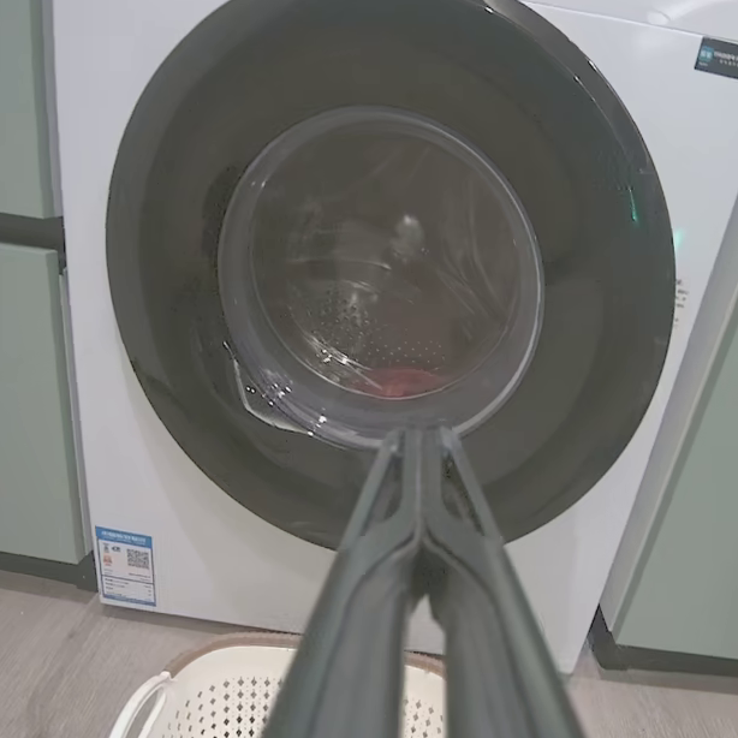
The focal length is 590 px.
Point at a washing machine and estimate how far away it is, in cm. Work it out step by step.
Location: (402, 155)
Edges: (70, 314), (692, 314)
Size in the image = 692 - 70 = 622 px
Actual size ~ 60.0 cm
Depth = focal length * actual size / size in the image = 590 * 60.0 / 622 = 56.9 cm
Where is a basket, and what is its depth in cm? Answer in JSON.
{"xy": [198, 708], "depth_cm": 56.2}
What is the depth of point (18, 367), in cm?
60.6
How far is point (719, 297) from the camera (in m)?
0.557
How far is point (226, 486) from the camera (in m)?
0.599
